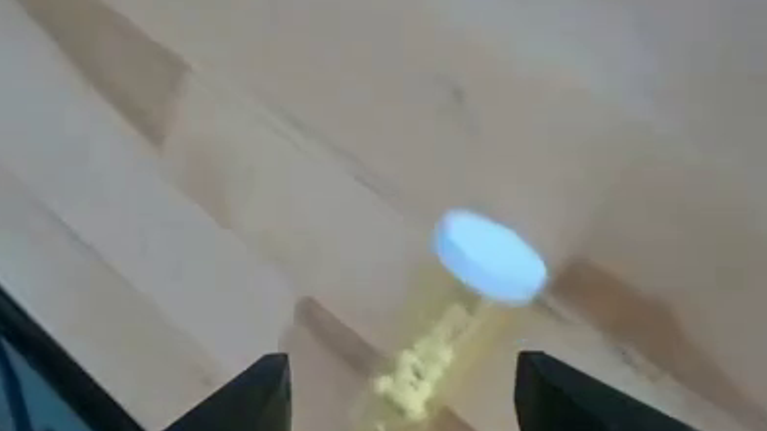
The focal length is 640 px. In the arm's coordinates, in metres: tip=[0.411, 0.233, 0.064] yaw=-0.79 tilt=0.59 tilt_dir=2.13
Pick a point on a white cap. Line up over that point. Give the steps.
White cap: pixel (492, 259)
Spot straight below the gripper: (517, 303)
Gap right in the image ≈ -0.006 m
Gap up in the image ≈ 0.011 m
Image right, in the arm's axes = (cos(yaw), sin(yaw)) = (cos(-0.79), sin(-0.79)) = (0.704, -0.710)
Image up, in the arm's axes = (-sin(yaw), cos(yaw)) = (0.710, 0.704)
Move = gap right × image right + gap up × image up = -0.006 × (0.704, -0.710) + 0.011 × (0.710, 0.704) = (0.004, 0.012) m
Target = tip + move = (0.411, 0.233) + (0.004, 0.012) = (0.415, 0.245) m
Distance to move = √(0.004² + 0.012²) = 0.013 m
Lined up before the move (within 0.02 m)? 0.013 < 0.02, so yes
